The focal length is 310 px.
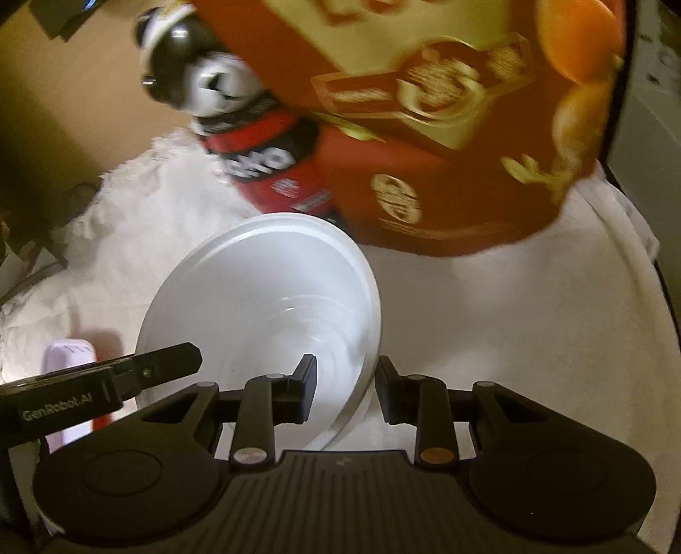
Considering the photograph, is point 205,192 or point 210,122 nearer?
point 210,122

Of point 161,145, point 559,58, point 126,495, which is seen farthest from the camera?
point 161,145

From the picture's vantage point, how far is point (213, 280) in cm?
16.6

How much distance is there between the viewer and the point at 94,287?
0.335m

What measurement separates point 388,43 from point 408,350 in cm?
19.6

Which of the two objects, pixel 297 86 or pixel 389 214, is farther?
pixel 389 214

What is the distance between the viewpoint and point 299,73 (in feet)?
0.417

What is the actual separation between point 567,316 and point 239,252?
23.1 cm

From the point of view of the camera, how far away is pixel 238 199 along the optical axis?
0.319m

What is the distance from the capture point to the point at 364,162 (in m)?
0.178

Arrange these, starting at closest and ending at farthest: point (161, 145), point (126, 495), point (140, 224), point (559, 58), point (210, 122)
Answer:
point (126, 495) → point (559, 58) → point (210, 122) → point (161, 145) → point (140, 224)

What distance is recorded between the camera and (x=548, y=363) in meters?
0.186

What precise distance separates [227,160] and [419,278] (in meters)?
0.172

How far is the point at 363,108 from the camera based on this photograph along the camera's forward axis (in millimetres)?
137

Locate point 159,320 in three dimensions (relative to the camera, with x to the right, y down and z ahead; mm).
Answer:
(-102, 20, 154)

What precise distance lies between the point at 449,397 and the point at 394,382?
20 mm

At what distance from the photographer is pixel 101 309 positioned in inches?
13.17

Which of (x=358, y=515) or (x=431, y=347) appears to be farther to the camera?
(x=431, y=347)

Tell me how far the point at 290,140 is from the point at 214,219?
17.4cm

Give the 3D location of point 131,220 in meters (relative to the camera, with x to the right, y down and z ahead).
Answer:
(-0.278, -0.083, 0.342)

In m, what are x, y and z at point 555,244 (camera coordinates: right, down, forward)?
(0.179, -0.033, 0.220)

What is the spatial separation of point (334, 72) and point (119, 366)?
0.645 ft

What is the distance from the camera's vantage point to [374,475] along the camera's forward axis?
0.167ft
